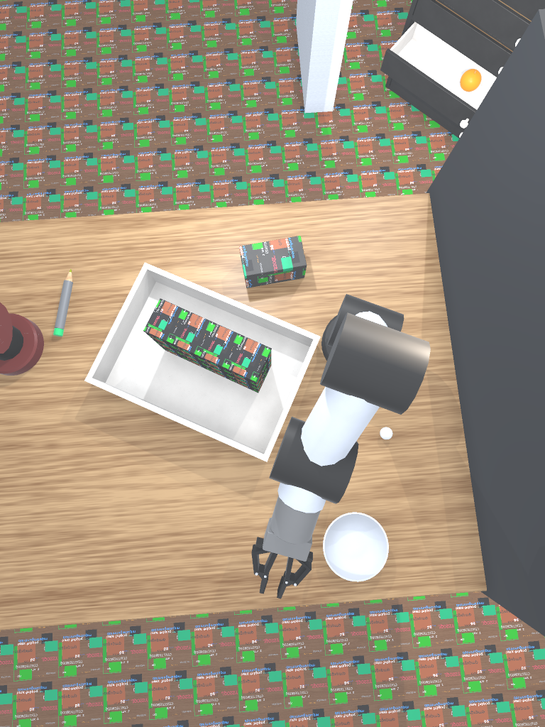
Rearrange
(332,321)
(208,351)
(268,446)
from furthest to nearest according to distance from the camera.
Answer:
(332,321) > (268,446) > (208,351)

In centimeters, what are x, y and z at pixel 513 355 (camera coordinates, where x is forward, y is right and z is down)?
(73.1, 38.2, -1.3)

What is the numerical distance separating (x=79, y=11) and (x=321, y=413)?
7.565 feet

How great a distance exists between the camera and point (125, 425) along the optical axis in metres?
0.940

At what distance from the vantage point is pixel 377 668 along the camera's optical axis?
156.6 cm

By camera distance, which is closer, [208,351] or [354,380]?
[354,380]

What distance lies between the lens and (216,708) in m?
1.544

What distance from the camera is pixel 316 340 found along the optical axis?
895mm

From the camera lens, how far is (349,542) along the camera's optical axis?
0.898 m

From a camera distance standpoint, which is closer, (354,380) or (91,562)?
(354,380)

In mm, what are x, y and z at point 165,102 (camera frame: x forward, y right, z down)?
(1939, -449, -1096)

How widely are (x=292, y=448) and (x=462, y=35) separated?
162.0 cm

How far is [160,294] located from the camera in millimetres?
985

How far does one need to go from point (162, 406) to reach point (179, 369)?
0.083 metres

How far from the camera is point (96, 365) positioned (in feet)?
2.904

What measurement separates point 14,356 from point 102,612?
527mm

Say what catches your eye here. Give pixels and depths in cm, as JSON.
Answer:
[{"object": "ball", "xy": [386, 433], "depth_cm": 91.4}]

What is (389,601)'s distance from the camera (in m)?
1.603
